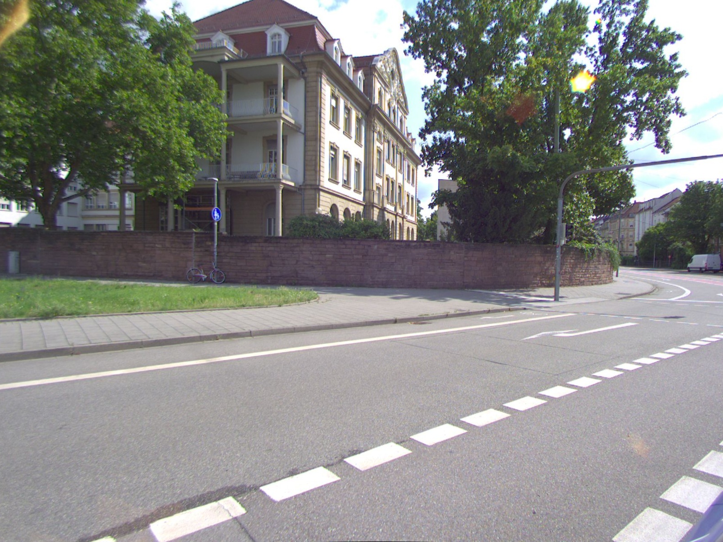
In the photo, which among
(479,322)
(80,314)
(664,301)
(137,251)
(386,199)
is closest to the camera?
(80,314)

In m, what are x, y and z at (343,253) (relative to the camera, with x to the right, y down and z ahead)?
(-0.84, -0.79, 21.05)

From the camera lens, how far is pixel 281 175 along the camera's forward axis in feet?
111

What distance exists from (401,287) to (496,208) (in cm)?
585

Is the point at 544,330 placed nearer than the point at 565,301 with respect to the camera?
Yes

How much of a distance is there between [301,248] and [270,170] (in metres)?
12.1

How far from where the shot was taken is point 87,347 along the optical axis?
758 centimetres

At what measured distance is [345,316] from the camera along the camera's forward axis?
37.8 ft

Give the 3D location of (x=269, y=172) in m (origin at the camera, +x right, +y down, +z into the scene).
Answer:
(-6.61, -6.86, 32.80)

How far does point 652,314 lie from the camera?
13.4 metres

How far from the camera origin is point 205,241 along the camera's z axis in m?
21.3

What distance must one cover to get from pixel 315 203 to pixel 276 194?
3365 mm

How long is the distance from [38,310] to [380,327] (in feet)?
23.8

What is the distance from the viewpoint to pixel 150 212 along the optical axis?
3763cm

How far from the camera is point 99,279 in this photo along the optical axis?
845 inches

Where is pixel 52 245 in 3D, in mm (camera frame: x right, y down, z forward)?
(-15786, -1284, 23640)

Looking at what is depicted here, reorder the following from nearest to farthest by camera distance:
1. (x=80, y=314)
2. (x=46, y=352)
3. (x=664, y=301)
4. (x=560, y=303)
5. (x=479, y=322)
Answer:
(x=46, y=352), (x=80, y=314), (x=479, y=322), (x=560, y=303), (x=664, y=301)

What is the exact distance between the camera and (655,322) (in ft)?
38.1

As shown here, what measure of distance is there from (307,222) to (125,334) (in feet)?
42.9

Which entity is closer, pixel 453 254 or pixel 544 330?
pixel 544 330

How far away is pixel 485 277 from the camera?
22866 millimetres

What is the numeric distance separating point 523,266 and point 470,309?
38.2 ft

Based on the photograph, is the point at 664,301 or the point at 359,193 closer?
the point at 664,301
